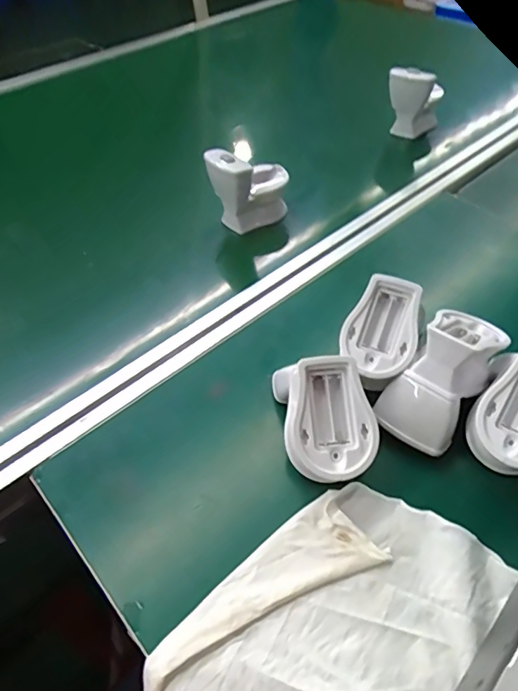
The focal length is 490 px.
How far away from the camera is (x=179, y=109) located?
4.070ft

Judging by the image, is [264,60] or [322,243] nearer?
[322,243]

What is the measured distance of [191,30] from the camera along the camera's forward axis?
1114mm

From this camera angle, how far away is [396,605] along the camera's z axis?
1.086ft

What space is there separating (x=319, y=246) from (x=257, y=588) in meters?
0.385

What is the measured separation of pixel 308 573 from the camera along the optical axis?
0.343 metres

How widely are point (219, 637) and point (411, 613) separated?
12.9 cm

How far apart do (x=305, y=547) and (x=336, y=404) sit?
107mm

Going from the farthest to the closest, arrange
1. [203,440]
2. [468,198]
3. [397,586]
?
[468,198] → [203,440] → [397,586]

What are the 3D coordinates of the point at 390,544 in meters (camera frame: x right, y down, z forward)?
(0.097, 0.146, 0.356)

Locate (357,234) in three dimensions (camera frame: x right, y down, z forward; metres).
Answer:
(0.121, -0.136, 0.596)

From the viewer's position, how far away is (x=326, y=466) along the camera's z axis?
0.349 metres

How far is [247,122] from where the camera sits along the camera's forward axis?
1408 mm

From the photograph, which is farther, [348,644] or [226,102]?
[226,102]

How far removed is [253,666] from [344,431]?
16.5 centimetres

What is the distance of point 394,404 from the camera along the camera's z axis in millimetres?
406

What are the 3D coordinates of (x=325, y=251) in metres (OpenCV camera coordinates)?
(0.079, -0.112, 0.579)

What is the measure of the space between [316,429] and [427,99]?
60.0 centimetres

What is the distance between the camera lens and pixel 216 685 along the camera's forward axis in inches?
12.01

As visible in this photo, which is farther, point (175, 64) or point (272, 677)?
point (175, 64)

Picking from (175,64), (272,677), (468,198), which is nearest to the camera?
(272,677)

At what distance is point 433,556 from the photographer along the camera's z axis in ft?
1.139

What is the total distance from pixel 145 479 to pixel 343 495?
9.84 inches
